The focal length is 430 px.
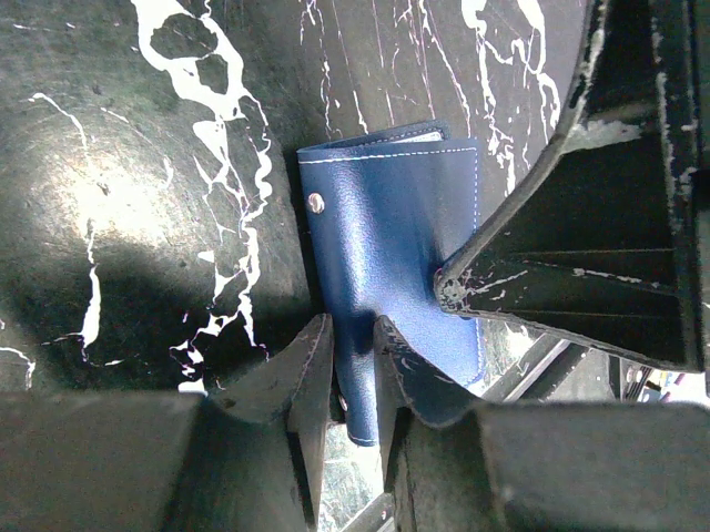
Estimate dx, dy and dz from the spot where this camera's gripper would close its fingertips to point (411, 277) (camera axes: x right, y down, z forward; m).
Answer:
(0.021, -0.017, 0.007)

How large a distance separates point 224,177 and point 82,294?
48 millimetres

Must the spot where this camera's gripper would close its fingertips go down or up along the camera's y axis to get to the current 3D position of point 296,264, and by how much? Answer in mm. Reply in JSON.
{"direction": "up", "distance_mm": 21}

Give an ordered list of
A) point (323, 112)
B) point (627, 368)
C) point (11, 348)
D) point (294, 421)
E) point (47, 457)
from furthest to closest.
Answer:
point (627, 368) > point (323, 112) > point (11, 348) > point (294, 421) > point (47, 457)

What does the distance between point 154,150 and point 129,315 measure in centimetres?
4.4

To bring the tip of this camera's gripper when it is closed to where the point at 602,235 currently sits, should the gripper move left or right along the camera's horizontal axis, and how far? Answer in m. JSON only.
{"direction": "right", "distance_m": 0.066}

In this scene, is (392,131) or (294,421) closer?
(294,421)

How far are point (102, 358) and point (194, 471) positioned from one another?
0.296 feet

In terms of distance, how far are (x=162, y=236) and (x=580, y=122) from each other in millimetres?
104

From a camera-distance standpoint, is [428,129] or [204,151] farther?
[428,129]

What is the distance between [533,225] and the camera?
12.2 cm

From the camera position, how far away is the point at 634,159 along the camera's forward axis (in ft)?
0.314

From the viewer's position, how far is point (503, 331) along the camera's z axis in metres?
0.230

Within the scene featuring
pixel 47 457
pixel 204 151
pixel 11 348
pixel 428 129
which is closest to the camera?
pixel 47 457

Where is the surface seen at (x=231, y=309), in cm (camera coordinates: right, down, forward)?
(-3.8, 1.2, 13.0)

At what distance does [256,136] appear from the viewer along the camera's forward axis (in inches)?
5.04

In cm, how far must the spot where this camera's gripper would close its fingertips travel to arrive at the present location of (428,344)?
3.6

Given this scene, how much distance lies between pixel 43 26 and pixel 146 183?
0.125 feet

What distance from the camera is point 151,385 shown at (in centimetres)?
11.8

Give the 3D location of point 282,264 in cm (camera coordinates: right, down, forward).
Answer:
(-2.4, -0.2, 13.9)

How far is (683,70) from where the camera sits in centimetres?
7.2

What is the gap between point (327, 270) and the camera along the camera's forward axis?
0.458 ft

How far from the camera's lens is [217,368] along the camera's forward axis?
0.130 m

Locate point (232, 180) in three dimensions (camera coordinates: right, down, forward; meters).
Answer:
(-0.036, -0.026, 0.125)

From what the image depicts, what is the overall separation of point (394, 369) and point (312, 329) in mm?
38

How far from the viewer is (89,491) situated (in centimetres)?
3.0
